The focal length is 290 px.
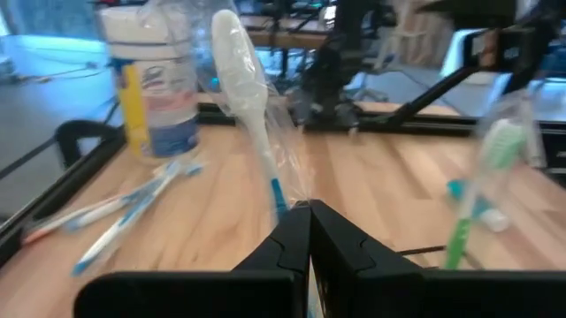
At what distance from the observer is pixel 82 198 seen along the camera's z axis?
1.210 ft

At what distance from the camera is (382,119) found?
23.17 inches

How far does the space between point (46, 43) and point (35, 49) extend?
0.176 meters

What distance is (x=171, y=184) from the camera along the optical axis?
0.407 meters

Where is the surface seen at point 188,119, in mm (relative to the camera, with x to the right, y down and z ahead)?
(-144, -63, 429)

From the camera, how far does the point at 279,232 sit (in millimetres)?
76

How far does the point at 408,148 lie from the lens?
0.541m

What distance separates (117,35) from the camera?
0.344 metres

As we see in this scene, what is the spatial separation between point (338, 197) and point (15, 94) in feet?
12.765

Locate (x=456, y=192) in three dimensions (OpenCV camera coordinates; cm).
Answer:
(24.7, 4.4, 40.8)

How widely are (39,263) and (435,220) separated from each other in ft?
1.478

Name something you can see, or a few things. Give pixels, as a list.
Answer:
- wrapped toothbrush [249, 88]

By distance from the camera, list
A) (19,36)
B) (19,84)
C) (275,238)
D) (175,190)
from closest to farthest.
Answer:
(275,238), (175,190), (19,84), (19,36)

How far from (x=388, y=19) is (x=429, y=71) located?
3530 mm

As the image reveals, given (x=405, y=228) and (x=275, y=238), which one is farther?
(x=405, y=228)

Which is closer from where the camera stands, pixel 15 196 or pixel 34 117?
pixel 15 196

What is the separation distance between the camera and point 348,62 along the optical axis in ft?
1.652

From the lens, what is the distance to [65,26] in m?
4.196
